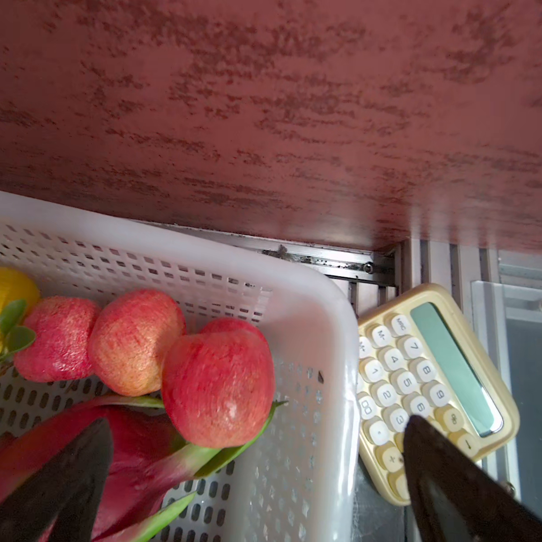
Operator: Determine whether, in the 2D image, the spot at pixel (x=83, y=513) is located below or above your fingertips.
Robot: In the 2D image, the spot at pixel (x=83, y=513) is below the fingertips.
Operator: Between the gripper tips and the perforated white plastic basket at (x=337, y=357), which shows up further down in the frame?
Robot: In the frame, the gripper tips appear further down.
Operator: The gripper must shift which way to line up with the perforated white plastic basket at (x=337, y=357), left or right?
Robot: From the hand's current position, the perforated white plastic basket at (x=337, y=357) is to the right.
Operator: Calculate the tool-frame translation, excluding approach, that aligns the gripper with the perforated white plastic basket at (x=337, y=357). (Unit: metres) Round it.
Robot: To line the gripper up with the perforated white plastic basket at (x=337, y=357) in its own frame, it should move 0.05 m right and 0.03 m down.
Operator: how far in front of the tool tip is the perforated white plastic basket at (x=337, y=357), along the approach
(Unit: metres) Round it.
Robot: The gripper's remaining advance to be level with the perforated white plastic basket at (x=337, y=357) is 0.06 m.
